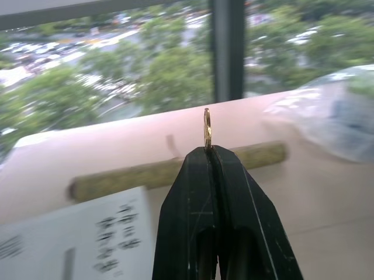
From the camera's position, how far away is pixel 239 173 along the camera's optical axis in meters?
0.07

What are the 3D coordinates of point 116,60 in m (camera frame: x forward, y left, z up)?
(1.002, 0.305, 0.354)

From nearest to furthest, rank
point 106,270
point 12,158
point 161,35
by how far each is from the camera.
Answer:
point 106,270
point 12,158
point 161,35

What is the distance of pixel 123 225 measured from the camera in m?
0.19

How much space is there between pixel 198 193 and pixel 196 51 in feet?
3.50

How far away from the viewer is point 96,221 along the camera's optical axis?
0.635ft

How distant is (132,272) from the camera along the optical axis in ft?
0.51

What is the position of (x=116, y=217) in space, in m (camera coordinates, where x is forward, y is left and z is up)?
(0.194, 0.059, -0.065)

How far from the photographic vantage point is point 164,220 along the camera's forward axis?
0.207ft

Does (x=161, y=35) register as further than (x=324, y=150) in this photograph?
Yes

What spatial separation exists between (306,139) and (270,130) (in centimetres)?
7.3

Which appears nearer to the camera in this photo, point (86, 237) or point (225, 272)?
point (225, 272)

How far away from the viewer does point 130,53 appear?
1.00 metres

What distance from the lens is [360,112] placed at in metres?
0.38

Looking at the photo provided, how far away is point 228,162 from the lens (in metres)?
0.08

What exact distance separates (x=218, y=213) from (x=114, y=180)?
13.20 inches

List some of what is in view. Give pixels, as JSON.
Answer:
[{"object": "gold coin", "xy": [207, 129]}]

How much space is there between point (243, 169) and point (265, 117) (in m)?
0.49
